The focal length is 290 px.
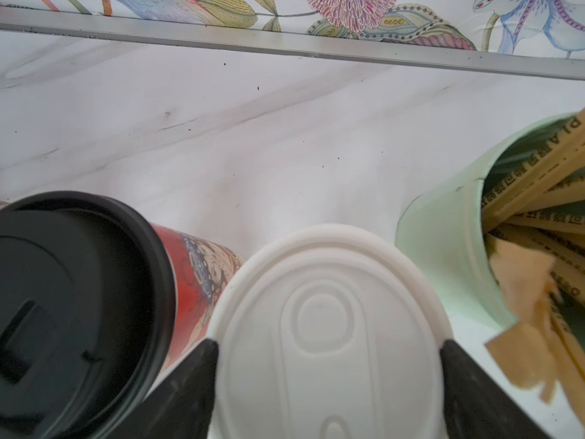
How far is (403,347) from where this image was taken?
3.50 inches

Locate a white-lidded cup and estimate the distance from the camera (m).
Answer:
[327, 301], 0.095 m

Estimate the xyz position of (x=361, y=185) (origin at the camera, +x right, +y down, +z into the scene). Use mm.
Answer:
(69, -32, 277)

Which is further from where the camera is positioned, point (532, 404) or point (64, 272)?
point (532, 404)

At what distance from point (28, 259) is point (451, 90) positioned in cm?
33.6

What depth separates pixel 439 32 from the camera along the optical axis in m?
0.29

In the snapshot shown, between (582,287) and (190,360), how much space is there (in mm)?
175

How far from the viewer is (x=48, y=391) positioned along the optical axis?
101mm

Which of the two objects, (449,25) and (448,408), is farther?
(449,25)

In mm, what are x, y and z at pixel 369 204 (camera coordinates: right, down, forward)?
(76, -14, 274)

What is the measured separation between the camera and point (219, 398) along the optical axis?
0.314 ft

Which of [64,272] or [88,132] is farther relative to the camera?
[88,132]

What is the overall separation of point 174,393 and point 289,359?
0.104ft

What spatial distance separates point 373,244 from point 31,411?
116mm

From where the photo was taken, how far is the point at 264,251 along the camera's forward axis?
0.348 ft

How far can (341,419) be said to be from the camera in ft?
0.29

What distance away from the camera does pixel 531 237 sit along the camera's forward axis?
166 mm

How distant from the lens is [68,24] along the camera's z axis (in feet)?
1.18
